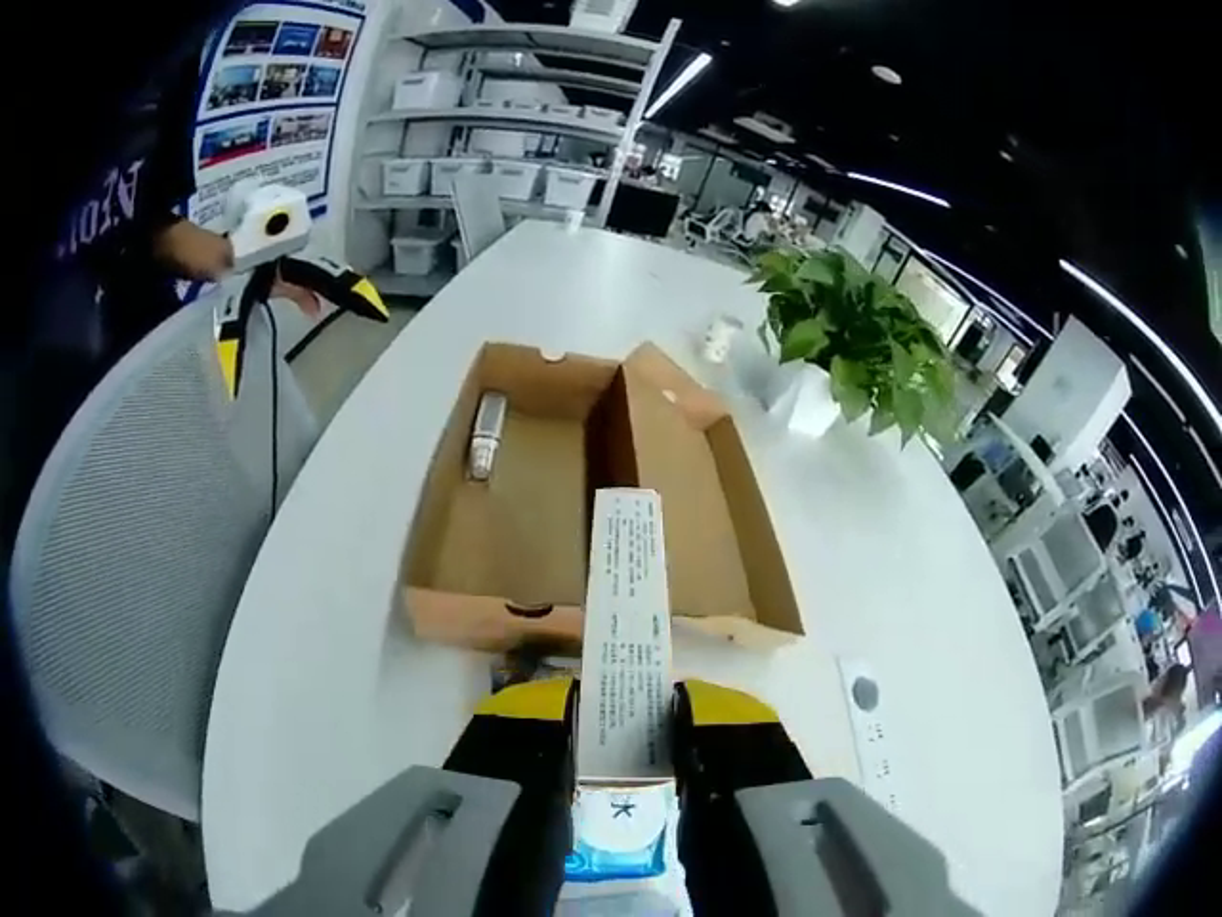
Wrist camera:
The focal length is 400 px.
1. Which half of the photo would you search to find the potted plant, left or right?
right
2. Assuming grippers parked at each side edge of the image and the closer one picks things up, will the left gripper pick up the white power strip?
no
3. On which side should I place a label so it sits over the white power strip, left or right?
right
